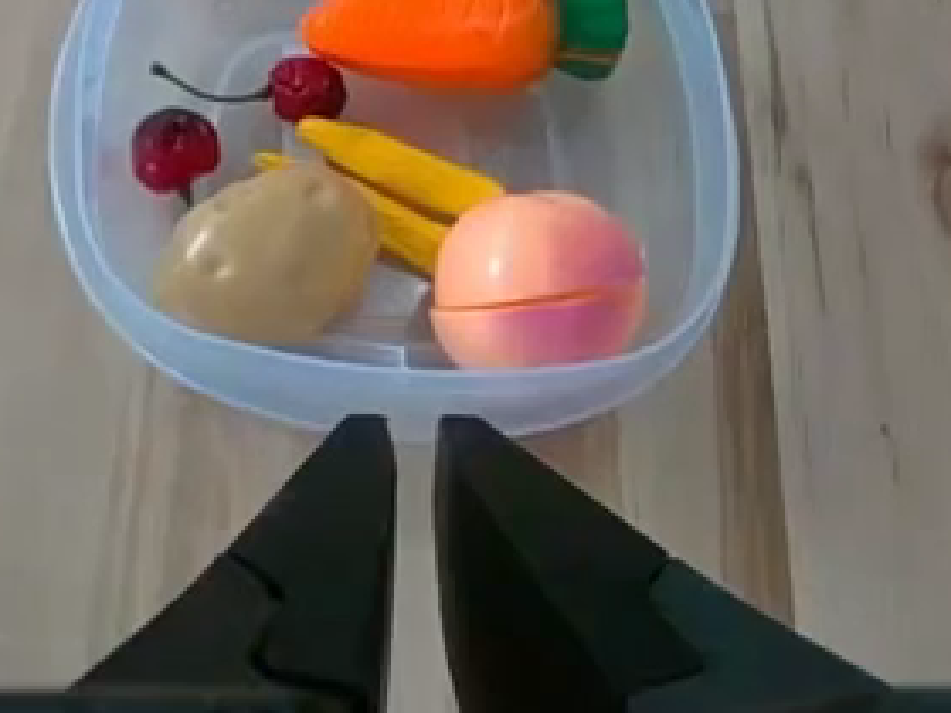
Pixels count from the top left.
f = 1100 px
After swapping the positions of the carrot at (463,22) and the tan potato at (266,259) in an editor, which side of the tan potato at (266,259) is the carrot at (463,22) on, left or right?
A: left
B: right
A: left
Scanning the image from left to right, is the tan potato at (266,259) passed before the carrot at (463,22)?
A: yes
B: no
A: yes
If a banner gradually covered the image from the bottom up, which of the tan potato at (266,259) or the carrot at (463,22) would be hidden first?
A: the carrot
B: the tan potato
B: the tan potato
